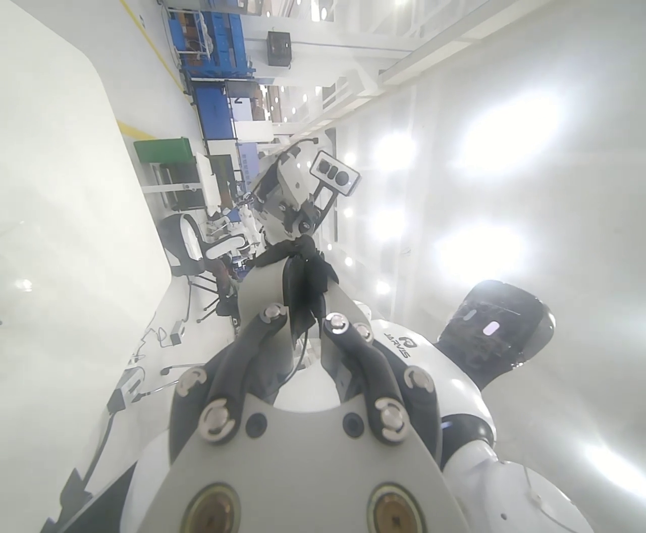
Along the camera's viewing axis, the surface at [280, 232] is 0.26 m out.
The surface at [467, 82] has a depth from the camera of 2.52 m.
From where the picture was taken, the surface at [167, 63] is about 3.68 m away.
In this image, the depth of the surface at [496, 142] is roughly 2.13 m.
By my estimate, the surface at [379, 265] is 4.89 m from the camera.
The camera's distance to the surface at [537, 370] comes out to 2.62 m.
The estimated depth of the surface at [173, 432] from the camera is 0.07 m.
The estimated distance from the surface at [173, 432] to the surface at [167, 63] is 5.43 m.
